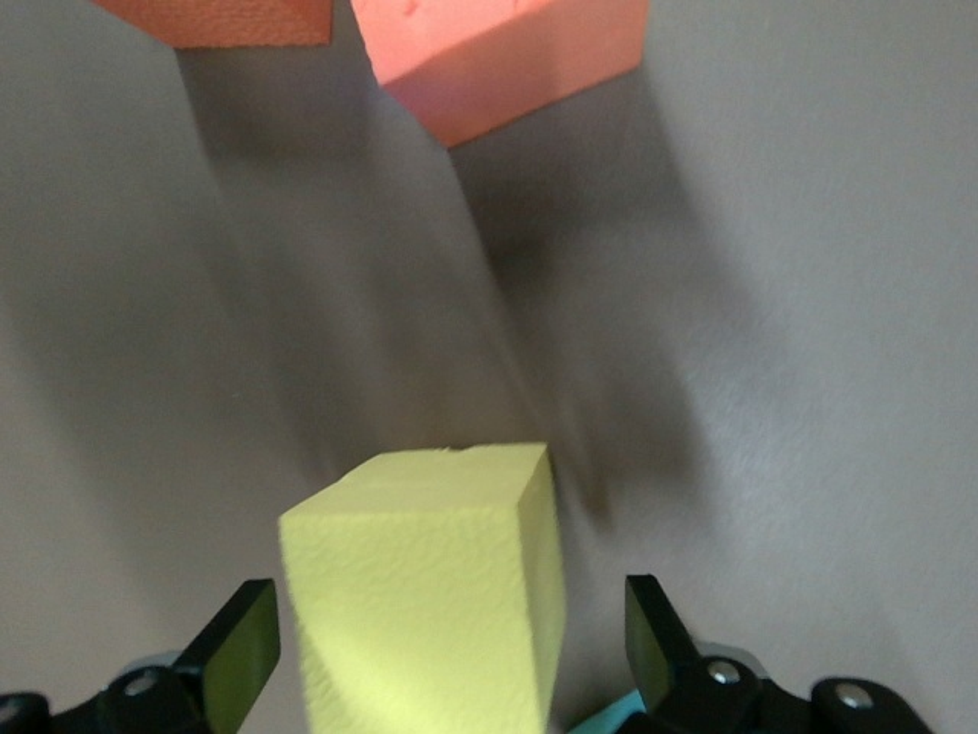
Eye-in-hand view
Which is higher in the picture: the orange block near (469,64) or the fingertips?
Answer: the orange block near (469,64)
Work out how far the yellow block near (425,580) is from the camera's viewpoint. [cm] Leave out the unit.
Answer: 13.0
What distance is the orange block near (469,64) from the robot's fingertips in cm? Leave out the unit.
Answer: 13.3
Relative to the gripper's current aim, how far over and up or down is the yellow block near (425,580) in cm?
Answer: 0.4 to the left; 1.7 up
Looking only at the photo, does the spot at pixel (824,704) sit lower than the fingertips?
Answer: yes
